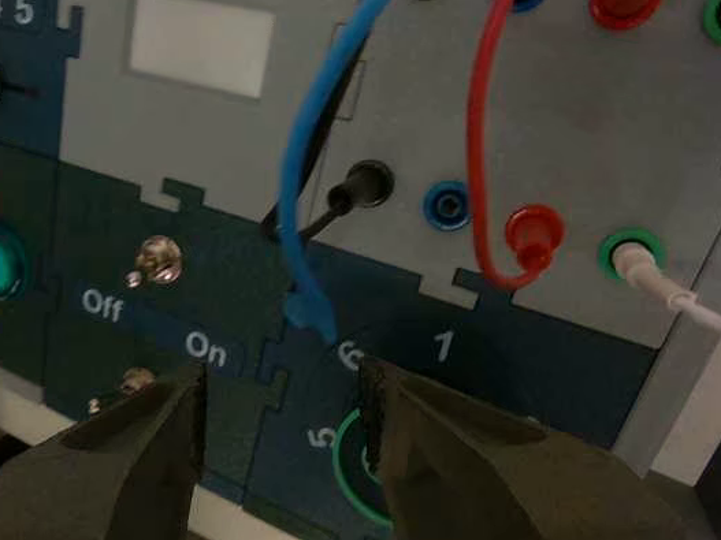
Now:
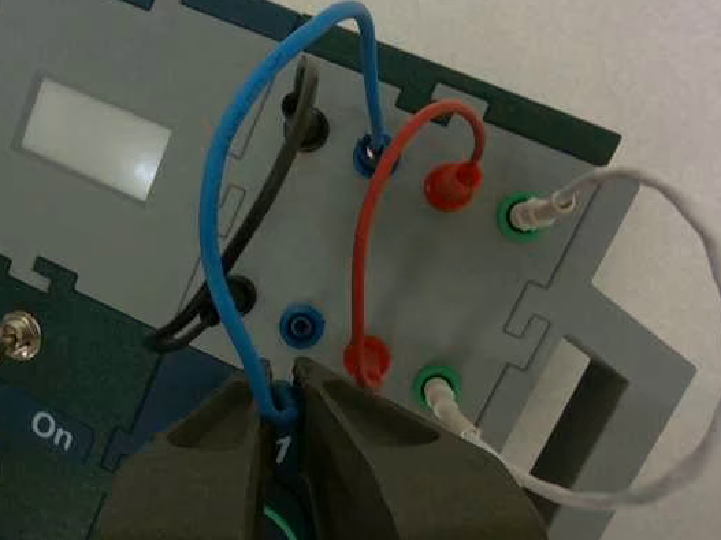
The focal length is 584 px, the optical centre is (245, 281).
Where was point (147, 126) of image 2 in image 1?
[247, 15]
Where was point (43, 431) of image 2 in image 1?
[197, 350]
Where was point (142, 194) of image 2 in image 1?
[254, 91]
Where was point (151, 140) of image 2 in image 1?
[254, 29]
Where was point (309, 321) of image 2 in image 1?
[459, 199]
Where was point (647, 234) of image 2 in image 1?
out of view
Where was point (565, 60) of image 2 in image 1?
out of view
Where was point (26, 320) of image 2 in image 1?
[164, 243]
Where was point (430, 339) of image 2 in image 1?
[616, 197]
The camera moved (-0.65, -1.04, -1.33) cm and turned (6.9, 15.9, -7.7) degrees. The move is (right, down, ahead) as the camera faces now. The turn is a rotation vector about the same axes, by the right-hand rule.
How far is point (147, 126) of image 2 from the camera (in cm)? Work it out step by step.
Same point in image 1: (247, 15)
Lens distortion: small
Corrected for the turn = (247, 15) rotated by (-6.9, -15.9, 7.7) degrees = (116, 81)
Disparity in y = 81 - 126 = -45 px
Pixels from centre = 81 - 281 = -200 px
Depth = (focal length * move down - pixels from centre * move ahead) / disparity = (584 * (-1.04) - (-200) * (-1.33)) / (-45) = (-607.36 - 266) / (-45) = -873.36 / (-45) = 19.4 cm
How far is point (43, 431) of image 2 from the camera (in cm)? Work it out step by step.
Same point in image 1: (197, 350)
Lens distortion: small
Corrected for the turn = (197, 350) rotated by (-6.9, -15.9, 7.7) degrees = (8, 411)
Disparity in x = 8 - 43 = -35 px
Pixels from centre = 8 - 245 = -237 px
Depth = (focal length * move right - pixels from centre * move ahead) / disparity = (584 * (-0.65) - (-237) * (-1.33)) / (-35) = (-379.6 - 315.21) / (-35) = -694.81 / (-35) = 19.9 cm
